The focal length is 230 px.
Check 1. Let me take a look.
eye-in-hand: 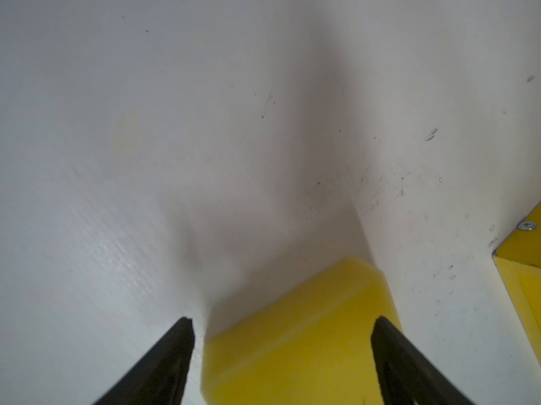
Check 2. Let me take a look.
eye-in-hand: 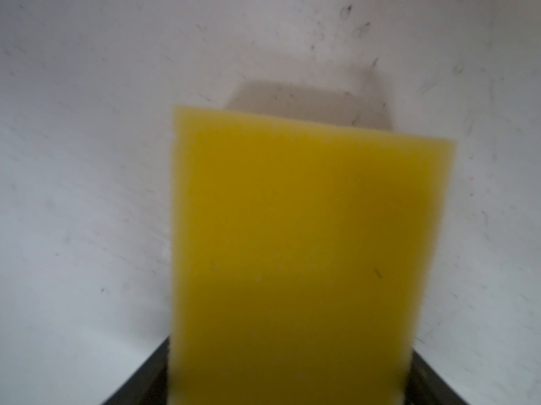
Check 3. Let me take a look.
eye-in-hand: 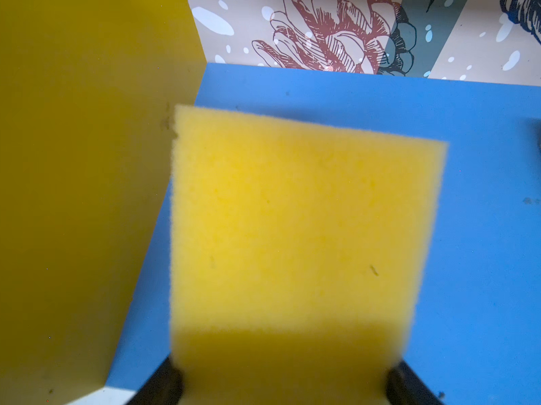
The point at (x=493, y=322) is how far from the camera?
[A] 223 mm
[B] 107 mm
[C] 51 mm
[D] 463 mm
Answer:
[B]
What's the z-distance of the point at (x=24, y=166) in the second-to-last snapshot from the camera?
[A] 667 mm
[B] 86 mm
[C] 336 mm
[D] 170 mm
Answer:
[B]
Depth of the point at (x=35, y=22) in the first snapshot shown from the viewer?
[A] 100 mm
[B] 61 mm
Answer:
[A]
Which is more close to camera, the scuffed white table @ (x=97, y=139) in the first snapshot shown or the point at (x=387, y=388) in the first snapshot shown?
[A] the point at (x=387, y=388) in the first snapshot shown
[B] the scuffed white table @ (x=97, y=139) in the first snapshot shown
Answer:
[A]
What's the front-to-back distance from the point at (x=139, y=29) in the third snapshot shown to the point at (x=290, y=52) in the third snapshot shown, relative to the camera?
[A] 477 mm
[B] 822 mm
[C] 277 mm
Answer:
[C]
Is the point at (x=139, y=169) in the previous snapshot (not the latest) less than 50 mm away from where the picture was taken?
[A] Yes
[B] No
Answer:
[B]
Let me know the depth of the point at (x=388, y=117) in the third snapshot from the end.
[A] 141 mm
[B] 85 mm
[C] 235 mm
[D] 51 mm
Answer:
[A]
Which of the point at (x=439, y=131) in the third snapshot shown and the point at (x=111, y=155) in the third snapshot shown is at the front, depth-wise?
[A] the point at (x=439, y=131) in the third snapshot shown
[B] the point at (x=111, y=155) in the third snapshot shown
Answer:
[B]
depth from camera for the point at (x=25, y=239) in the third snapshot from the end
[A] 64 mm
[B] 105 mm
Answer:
[B]
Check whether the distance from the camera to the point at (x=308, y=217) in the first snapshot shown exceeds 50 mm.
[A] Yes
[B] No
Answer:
[A]
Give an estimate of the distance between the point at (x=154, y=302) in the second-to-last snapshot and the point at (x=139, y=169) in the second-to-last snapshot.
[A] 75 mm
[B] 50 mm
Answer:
[B]
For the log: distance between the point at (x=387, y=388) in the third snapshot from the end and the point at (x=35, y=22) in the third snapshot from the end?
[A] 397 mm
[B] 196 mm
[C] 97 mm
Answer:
[B]
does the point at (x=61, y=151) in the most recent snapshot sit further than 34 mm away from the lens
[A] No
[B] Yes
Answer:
[B]
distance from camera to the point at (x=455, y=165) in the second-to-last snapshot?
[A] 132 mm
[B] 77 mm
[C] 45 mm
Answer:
[B]
